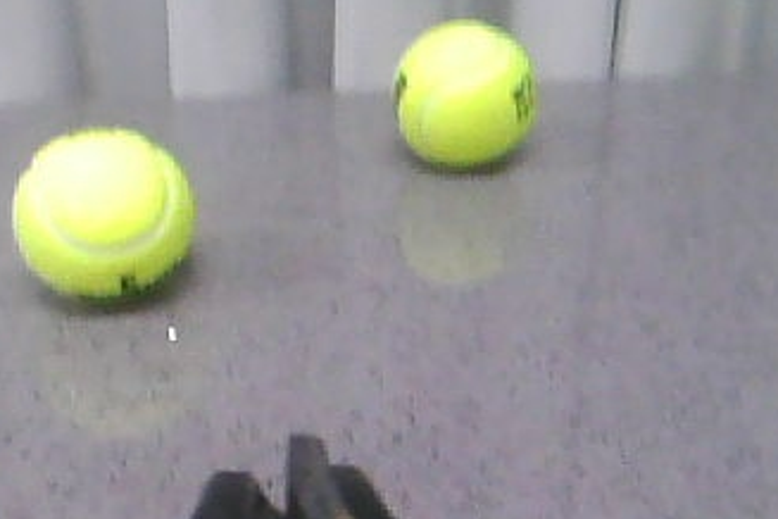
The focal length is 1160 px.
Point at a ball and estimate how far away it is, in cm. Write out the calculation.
Pixel: (465, 84)
Endpoints: (466, 20), (466, 167)
Size in pixels = 167 - 20 = 147 px
True size ≈ 7.0 cm
Depth = focal length × true size / size in pixels = 1160 × 7.0 / 147 = 55.2 cm
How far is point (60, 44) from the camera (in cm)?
69.6
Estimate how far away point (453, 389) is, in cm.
39.9
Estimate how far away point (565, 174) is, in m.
0.560
